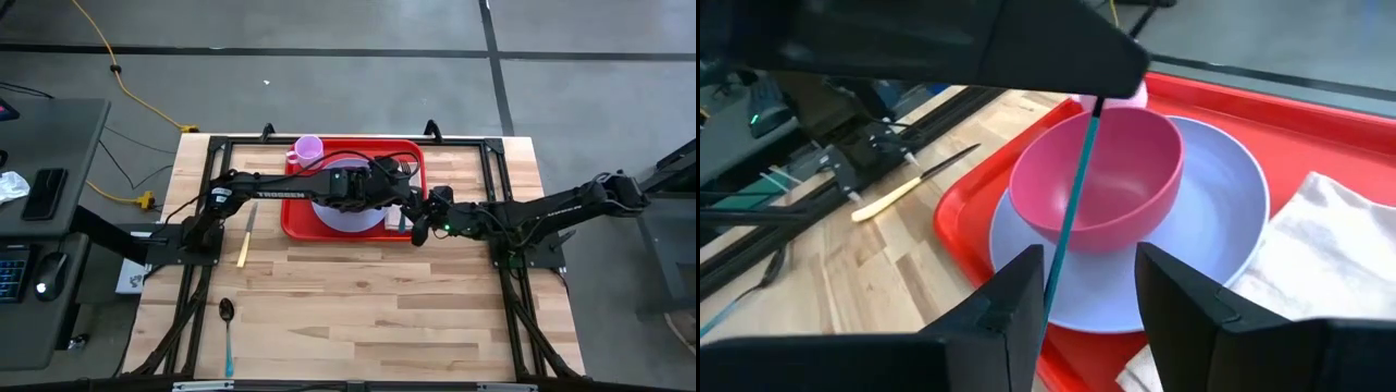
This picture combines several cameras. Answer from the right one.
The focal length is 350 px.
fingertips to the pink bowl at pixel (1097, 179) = 9.8 inches
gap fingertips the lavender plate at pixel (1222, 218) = 9.4 inches
